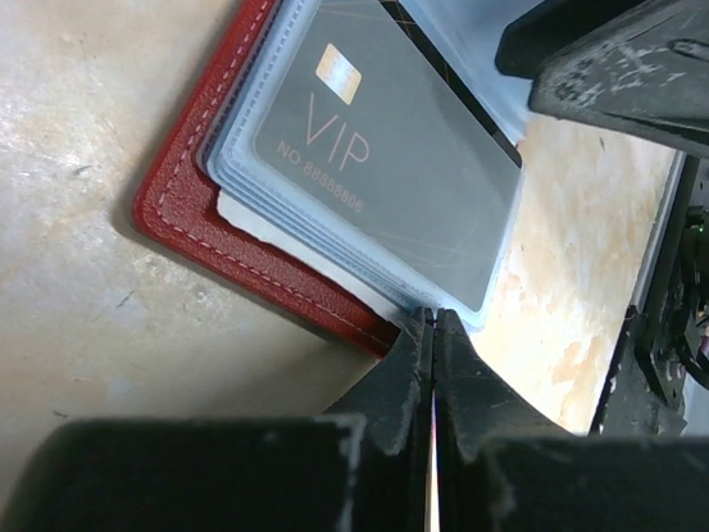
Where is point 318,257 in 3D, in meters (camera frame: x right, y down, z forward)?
(-0.007, -0.002, 0.122)

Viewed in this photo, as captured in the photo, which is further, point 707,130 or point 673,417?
point 673,417

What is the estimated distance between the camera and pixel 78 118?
9.5 cm

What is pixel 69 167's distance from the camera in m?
0.095

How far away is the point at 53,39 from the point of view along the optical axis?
92 mm

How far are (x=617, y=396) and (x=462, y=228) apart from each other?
6.77 inches

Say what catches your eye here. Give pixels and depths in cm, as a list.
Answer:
- dark card (381, 160): 12.9 cm
- holder (189, 226): 10.4 cm

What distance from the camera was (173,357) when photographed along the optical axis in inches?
4.24

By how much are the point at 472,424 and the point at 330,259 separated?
0.059m

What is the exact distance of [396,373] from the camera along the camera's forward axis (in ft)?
0.323

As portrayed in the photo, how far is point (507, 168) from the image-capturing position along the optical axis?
16.5 centimetres

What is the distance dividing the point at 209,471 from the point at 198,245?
0.252 ft

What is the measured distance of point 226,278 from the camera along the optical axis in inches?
4.41

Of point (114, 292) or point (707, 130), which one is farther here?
point (707, 130)

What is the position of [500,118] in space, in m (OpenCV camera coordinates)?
(0.045, -0.045, 0.164)

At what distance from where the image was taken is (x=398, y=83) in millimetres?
132

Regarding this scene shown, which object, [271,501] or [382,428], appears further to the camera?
[382,428]
